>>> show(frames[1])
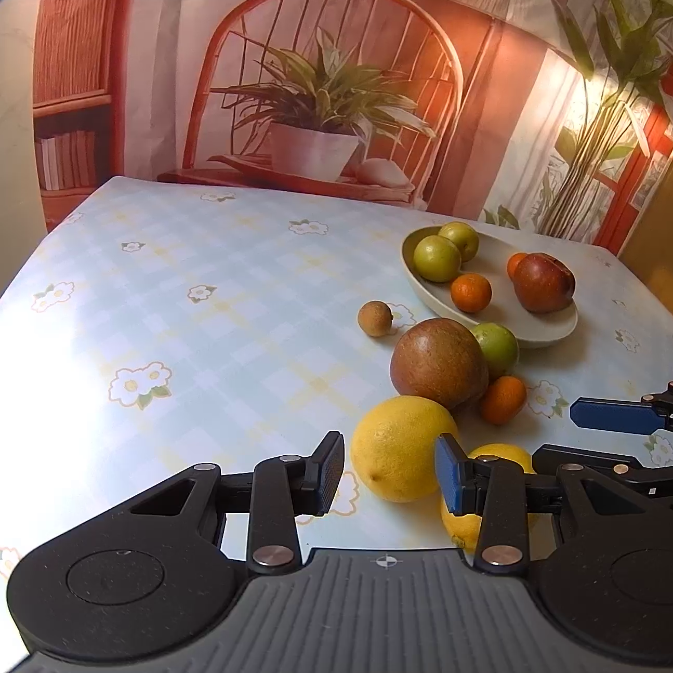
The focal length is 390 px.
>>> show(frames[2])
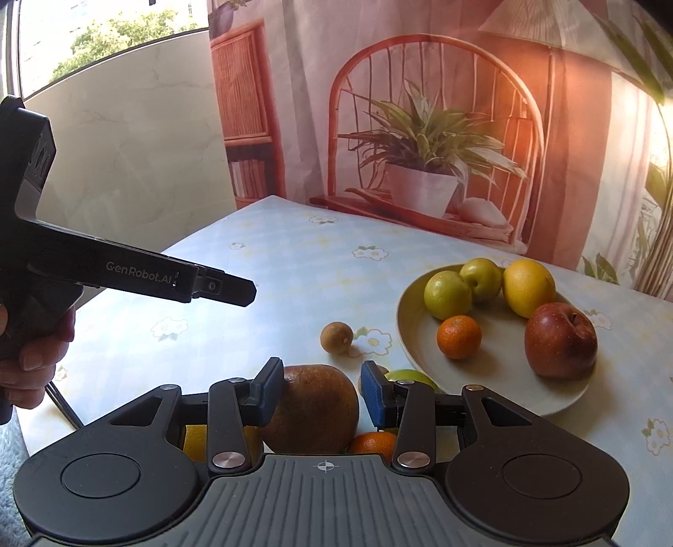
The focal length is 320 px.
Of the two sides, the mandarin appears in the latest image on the right.
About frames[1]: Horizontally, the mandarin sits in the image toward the right.
